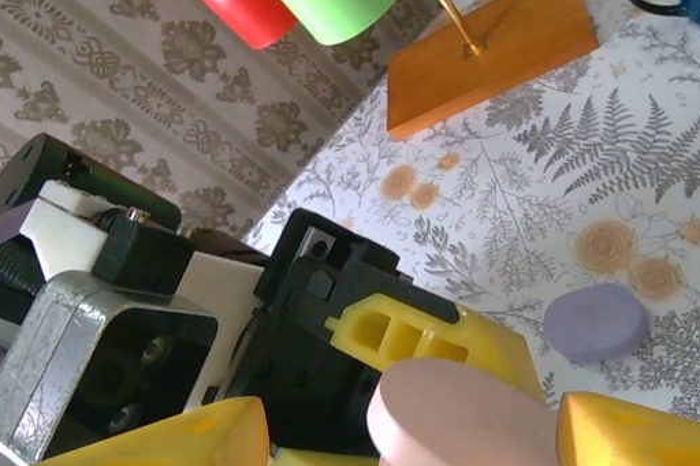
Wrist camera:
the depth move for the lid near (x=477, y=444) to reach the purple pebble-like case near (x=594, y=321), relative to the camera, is farther
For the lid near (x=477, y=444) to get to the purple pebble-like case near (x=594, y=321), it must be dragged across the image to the right.
